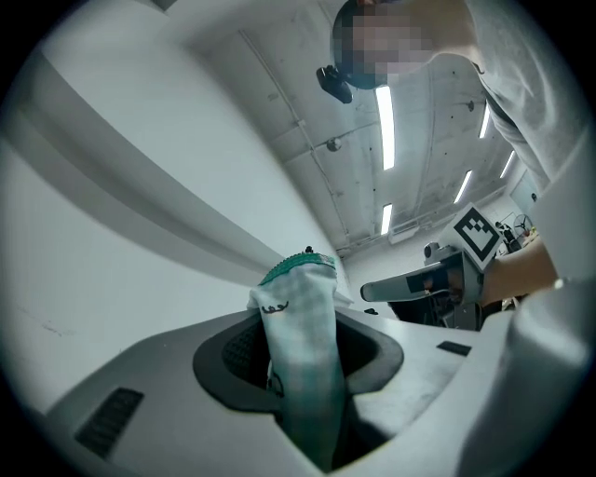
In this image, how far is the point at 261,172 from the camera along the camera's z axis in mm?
940

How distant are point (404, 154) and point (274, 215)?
3212 millimetres

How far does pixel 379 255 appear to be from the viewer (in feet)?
15.28

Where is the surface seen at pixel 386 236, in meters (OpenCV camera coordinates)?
(3.181, -0.105, 4.580)

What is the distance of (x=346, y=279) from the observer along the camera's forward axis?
4.28 m

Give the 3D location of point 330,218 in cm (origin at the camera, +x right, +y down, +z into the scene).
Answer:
(76.6, -48.1, 322.0)

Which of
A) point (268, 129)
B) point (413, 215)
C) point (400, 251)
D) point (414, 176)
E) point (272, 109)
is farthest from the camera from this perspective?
point (400, 251)

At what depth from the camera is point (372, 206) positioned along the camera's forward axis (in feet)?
10.85

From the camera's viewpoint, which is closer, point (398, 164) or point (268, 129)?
point (268, 129)

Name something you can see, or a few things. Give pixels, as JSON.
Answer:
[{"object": "pencil pouch", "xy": [299, 303]}]

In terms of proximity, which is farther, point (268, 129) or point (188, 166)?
point (268, 129)

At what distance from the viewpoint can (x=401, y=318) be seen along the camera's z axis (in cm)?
16.8

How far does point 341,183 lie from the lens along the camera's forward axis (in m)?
2.67

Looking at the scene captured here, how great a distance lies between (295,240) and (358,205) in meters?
2.76

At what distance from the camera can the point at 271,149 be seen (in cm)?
156.9

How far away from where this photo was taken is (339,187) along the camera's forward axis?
274.3 cm

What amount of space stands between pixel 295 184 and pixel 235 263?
1.80 metres

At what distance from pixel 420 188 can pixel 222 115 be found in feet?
15.24
